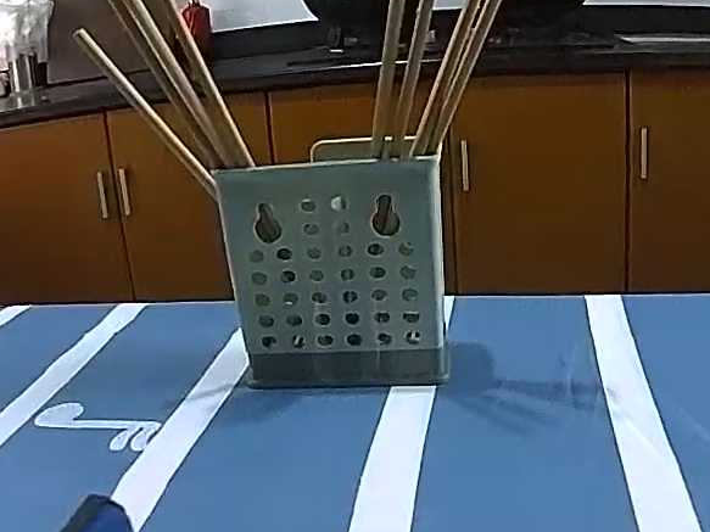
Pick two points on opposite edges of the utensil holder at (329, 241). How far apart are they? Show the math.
Physical size ≈ 12.9 cm
Edges: (229, 267), (443, 260)
Size in the image = √((443 − 229)² + (267 − 260)²) = 214 px
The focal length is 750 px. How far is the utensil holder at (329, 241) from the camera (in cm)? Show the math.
Distance = focal length × physical size ÷ size in the image = 750 × 12.9 ÷ 214 = 45.2 cm
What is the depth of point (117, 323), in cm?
57.9
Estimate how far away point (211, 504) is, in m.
0.35
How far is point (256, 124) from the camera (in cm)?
152.3
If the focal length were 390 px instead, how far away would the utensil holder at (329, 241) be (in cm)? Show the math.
Distance = focal length × physical size ÷ size in the image = 390 × 12.9 ÷ 214 = 23.5 cm
